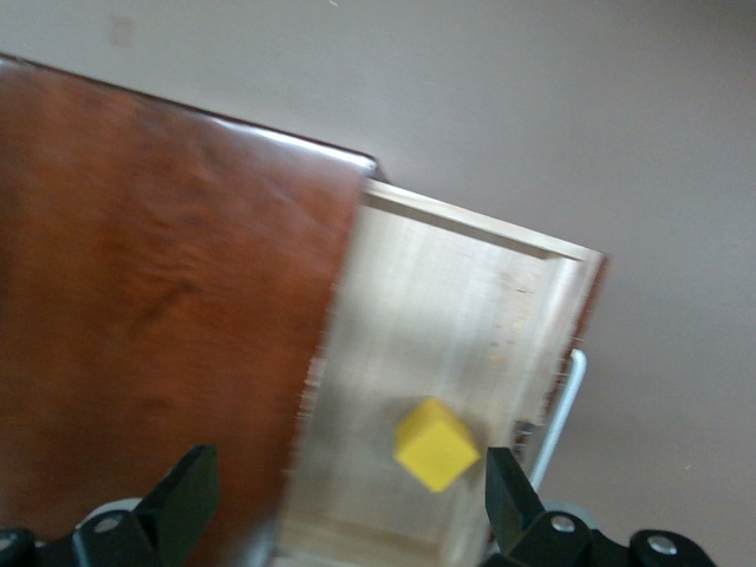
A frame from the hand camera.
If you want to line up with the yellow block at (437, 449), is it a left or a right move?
right

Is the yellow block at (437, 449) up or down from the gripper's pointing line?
down

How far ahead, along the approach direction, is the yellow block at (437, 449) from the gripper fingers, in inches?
around 7.5 inches

